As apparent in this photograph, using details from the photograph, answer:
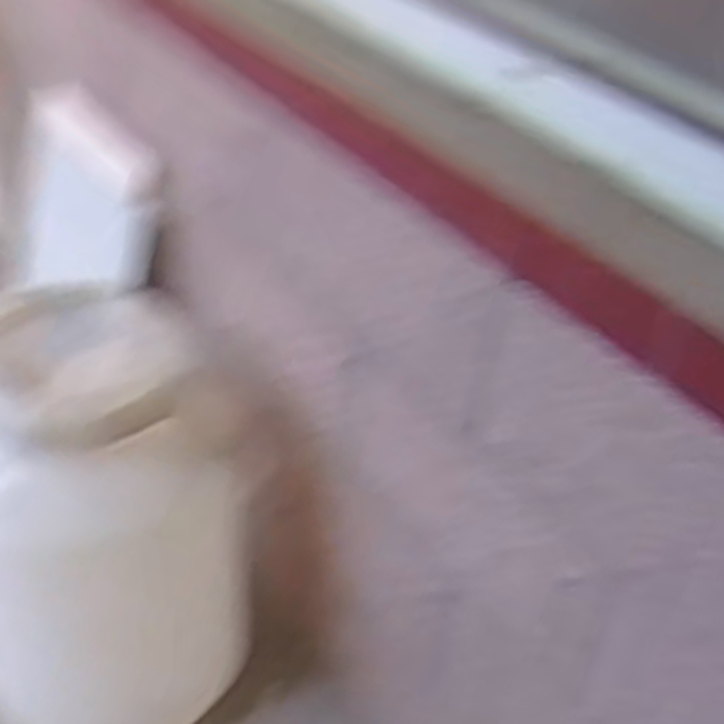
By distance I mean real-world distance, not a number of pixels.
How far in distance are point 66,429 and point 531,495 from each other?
1.716 ft

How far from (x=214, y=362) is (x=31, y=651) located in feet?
1.60

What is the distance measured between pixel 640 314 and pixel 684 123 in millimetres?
150

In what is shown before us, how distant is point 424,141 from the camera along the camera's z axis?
3.523 feet

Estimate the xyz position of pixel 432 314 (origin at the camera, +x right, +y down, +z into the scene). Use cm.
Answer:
(6.8, -4.4, 113.8)

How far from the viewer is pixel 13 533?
134.9cm

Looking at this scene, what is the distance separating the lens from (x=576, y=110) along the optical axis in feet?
3.27

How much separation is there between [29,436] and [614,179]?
2.214 ft

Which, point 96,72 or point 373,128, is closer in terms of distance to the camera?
point 373,128

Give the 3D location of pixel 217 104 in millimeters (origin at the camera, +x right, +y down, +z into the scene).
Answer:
(-165, -287, 1296)

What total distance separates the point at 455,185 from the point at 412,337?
17.8 centimetres

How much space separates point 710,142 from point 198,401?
2.085ft

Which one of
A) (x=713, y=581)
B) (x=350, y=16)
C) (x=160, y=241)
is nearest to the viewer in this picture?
(x=713, y=581)

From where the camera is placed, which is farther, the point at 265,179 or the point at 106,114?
the point at 106,114

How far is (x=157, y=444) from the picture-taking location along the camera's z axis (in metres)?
1.31

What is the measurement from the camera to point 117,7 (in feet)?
5.14

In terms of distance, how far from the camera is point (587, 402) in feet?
3.23

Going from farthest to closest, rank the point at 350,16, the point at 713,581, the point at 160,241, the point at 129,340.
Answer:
1. the point at 160,241
2. the point at 129,340
3. the point at 350,16
4. the point at 713,581

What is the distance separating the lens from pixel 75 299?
52.61 inches

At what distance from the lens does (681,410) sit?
90.0 cm

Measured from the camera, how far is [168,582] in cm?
146.1

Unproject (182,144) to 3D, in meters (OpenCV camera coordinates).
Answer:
(-0.225, -0.268, 1.420)
